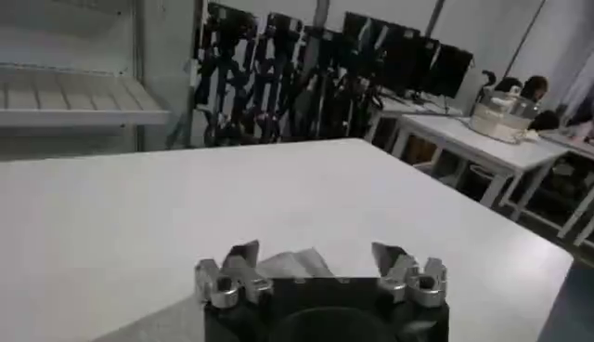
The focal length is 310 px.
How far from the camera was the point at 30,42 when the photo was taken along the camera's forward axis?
90.8cm

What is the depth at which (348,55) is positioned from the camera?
55.95 inches

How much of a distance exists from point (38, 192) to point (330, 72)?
1.32 metres

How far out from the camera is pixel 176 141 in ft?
2.99

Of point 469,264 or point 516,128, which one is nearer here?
point 469,264

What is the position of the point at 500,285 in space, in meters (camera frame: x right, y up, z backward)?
(0.308, -0.171, -0.455)

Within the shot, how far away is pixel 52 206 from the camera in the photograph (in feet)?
1.23

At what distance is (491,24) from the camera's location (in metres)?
3.29

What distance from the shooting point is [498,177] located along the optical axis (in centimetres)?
126.7

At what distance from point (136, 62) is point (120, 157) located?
734 mm

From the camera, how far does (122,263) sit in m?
0.33

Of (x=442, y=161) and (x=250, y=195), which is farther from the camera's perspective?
(x=442, y=161)

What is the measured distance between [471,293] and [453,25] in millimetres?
3095

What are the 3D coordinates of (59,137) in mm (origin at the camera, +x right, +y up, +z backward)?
(-814, 120, -1046)

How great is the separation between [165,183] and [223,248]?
0.17m

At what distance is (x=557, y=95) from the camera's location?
352.7 cm

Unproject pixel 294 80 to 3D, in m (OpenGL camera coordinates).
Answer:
(-0.005, 0.445, -1.486)

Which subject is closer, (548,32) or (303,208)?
(303,208)

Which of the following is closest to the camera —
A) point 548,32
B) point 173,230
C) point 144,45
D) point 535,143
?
point 173,230

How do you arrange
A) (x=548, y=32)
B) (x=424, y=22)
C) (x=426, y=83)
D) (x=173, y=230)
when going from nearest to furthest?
(x=173, y=230)
(x=426, y=83)
(x=424, y=22)
(x=548, y=32)

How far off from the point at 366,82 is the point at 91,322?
1532mm

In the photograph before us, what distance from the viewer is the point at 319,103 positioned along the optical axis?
1.47 metres

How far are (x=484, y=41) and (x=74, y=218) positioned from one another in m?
4.13
